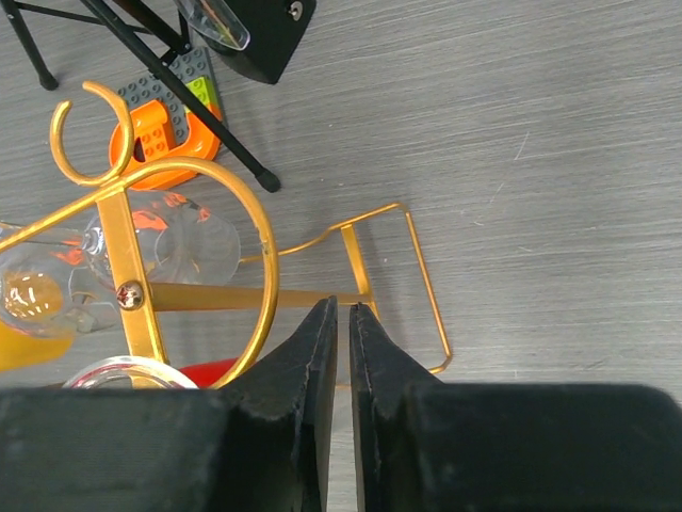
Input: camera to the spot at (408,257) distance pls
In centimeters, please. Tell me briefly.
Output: The spot at (408,257) lies at roughly 45 cm from the camera.
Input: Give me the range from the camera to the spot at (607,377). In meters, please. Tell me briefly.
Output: From the lens, the spot at (607,377) is about 0.40 m away.
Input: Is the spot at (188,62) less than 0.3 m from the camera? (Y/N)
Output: N
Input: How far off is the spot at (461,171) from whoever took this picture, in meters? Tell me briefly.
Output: The depth of the spot at (461,171) is 0.44 m.
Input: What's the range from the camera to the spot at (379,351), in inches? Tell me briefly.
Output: In this image, the depth of the spot at (379,351) is roughly 4 in.
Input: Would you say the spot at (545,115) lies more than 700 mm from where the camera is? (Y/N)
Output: N
